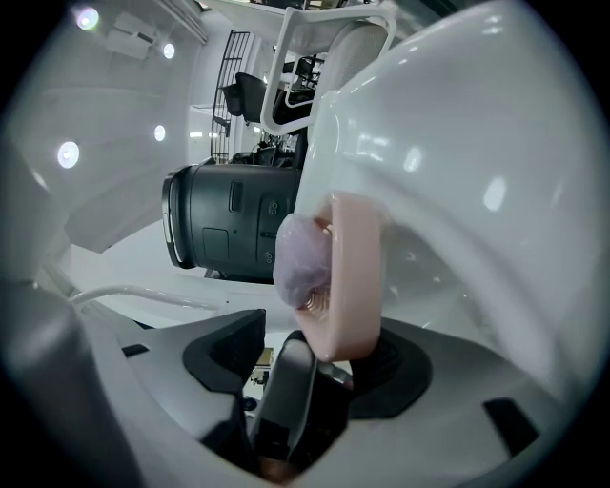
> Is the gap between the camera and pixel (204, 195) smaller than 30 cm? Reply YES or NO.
NO
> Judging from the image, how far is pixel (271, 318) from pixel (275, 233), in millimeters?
459 mm
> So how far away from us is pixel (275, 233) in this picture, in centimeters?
60.8 cm
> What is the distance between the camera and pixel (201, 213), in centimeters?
53.5 cm
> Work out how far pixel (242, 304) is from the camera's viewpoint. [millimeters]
177 mm
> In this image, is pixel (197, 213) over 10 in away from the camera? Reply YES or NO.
YES
